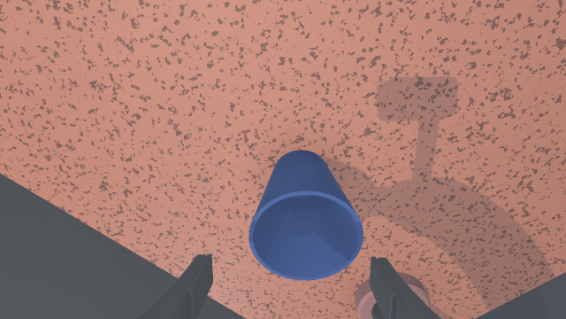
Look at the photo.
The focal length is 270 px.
> What's the camera's distance to the cup at x=304, y=221? In mm, please. Roughly is fine.
261 millimetres
> Depth of the surface at x=315, y=35 from the viewer? In mm, please. Roughly is fine.
225 millimetres
> Depth to the surface at x=348, y=315, please. In mm, please. Roughly is fine.
375 millimetres
> Need to know the nearer one: the surface at x=378, y=33 or the surface at x=260, y=277.
the surface at x=378, y=33
> What's the depth of the surface at x=89, y=87 in this frame? In mm, please. Roughly is fine.
247 millimetres
